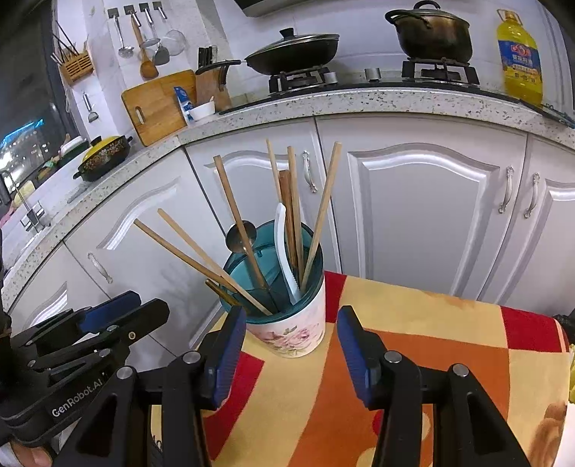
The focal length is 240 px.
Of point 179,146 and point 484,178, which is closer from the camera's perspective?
point 484,178

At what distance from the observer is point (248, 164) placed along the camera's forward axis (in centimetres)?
61.8

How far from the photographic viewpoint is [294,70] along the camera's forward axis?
23.82 inches

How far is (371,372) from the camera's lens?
0.068 metres

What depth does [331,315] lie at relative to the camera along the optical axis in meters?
0.325

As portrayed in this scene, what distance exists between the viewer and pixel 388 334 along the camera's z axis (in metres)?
0.273

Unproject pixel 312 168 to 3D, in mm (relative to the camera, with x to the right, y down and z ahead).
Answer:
(59, -151, 532)

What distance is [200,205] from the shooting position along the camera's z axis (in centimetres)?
78.0

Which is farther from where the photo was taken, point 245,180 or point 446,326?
point 245,180

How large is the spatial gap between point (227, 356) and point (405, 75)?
0.761 meters

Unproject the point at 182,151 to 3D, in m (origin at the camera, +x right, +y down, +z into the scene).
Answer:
(-0.336, -0.268, 0.674)

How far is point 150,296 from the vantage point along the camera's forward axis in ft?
2.079

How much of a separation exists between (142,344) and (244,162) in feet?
2.124

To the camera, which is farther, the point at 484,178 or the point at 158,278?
the point at 158,278

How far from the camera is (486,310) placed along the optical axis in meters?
0.238

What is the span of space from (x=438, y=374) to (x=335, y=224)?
22.15 inches

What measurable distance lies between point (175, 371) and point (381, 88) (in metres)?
0.464

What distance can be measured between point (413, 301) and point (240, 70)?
122.2cm

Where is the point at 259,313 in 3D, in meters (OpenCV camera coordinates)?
(-0.033, 0.094, 0.267)

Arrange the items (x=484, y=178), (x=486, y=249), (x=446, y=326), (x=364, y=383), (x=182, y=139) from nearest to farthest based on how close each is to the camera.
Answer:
(x=364, y=383) → (x=446, y=326) → (x=484, y=178) → (x=486, y=249) → (x=182, y=139)

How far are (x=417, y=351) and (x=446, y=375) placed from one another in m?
0.230

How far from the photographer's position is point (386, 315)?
0.297m

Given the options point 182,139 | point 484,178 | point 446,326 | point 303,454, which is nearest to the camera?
point 303,454
